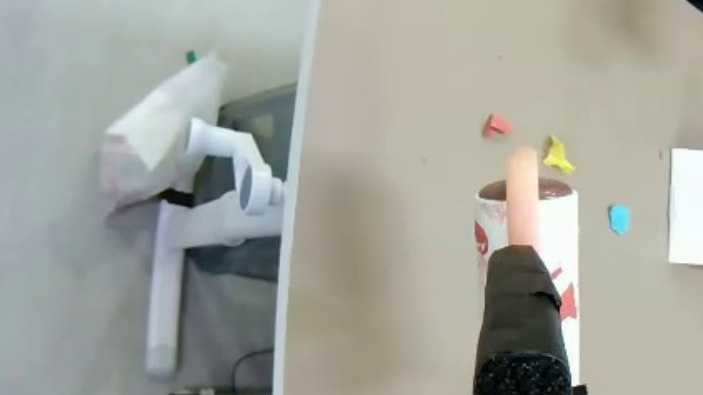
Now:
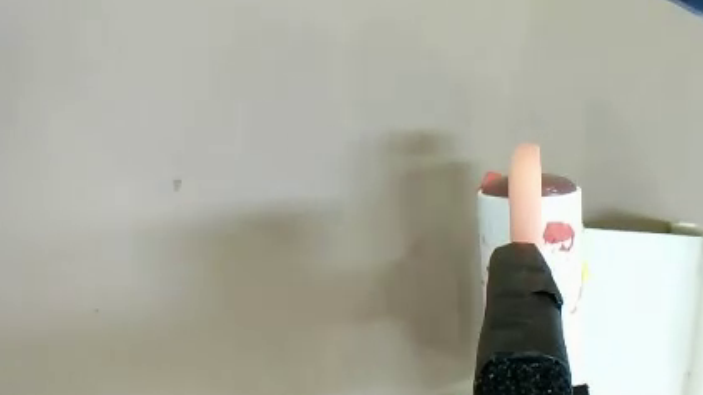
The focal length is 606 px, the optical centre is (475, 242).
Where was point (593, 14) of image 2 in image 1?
[683, 27]
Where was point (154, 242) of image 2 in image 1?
[485, 86]
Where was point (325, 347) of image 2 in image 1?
[560, 178]
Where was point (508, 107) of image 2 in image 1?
[644, 69]
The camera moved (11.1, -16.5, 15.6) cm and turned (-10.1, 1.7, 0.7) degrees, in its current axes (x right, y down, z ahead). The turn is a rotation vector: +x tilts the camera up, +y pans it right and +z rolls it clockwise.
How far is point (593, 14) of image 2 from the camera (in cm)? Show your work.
In image 1: (683, 27)
Lens distortion: too large to triangulate
Estimated depth: about 34.3 cm
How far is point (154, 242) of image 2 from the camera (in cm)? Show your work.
In image 1: (485, 86)
Lens distortion: too large to triangulate
Estimated depth: about 20.1 cm
